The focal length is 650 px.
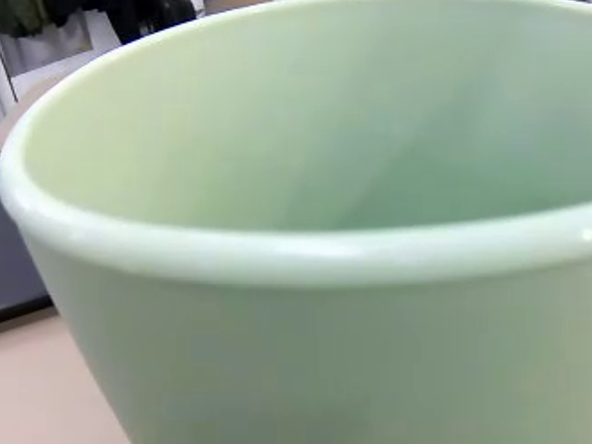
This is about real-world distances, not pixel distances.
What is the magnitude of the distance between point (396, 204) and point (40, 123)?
65mm

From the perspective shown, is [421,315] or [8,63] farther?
[8,63]

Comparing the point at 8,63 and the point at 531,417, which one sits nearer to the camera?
the point at 531,417

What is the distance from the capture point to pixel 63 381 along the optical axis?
0.996ft

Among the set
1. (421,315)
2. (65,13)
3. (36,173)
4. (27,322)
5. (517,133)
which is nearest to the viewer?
(421,315)

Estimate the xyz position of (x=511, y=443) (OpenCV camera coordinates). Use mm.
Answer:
(19, 19, 53)

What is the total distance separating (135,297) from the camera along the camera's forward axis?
53 mm

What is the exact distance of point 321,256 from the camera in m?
0.047

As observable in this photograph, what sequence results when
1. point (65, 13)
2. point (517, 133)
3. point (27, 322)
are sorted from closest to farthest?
1. point (517, 133)
2. point (27, 322)
3. point (65, 13)

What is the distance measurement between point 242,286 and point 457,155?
7.1 centimetres

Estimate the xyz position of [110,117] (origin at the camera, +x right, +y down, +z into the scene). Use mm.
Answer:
(-26, -15, 90)

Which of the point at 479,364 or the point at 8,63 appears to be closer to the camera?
the point at 479,364

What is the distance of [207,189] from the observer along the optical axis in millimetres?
107

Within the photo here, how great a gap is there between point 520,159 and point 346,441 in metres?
0.066

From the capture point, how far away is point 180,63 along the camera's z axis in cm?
10.0

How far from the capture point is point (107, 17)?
395.3 centimetres

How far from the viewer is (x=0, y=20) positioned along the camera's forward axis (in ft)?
12.195

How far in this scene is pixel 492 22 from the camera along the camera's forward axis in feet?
0.322

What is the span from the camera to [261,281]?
4.8 cm

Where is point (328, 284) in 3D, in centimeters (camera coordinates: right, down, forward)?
(0.2, 0.5, 4.7)

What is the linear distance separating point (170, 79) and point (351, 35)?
3.1cm

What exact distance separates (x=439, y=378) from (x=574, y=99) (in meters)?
0.061
